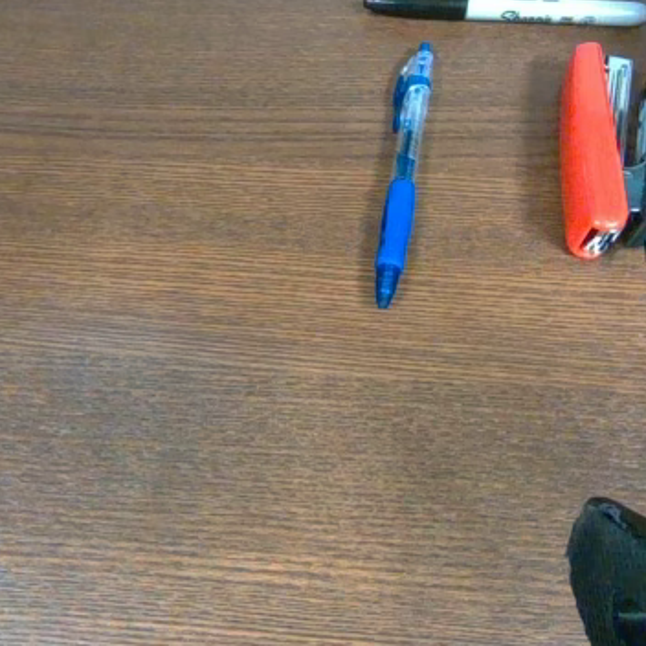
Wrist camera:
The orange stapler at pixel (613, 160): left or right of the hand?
Hmm, right.
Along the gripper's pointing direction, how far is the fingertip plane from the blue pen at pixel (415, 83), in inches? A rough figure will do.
9 inches ahead.
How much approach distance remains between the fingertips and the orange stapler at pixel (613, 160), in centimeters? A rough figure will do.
Around 16 centimeters to go.
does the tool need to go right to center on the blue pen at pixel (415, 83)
yes
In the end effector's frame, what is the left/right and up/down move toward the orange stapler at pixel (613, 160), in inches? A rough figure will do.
Go 5 inches to the right and 1 inch up.
